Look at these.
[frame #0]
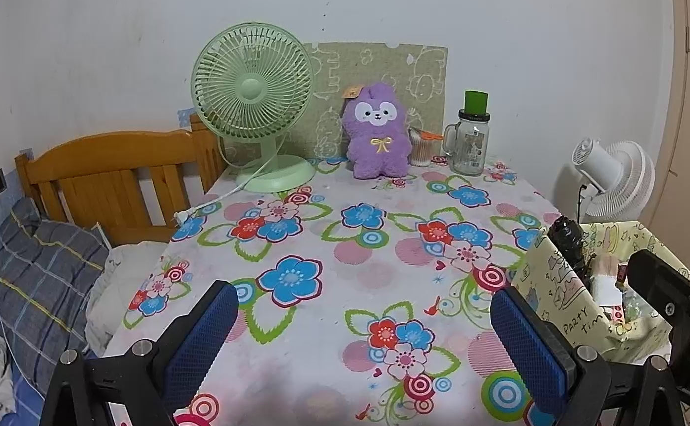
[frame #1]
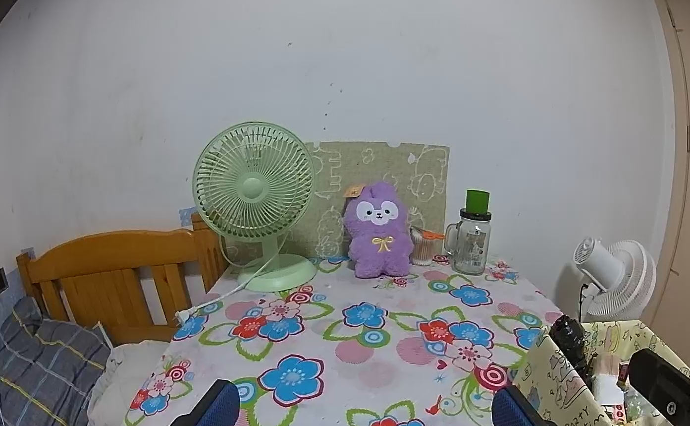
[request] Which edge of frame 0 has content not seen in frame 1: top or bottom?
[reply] bottom
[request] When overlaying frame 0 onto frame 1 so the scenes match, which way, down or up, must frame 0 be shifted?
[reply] down
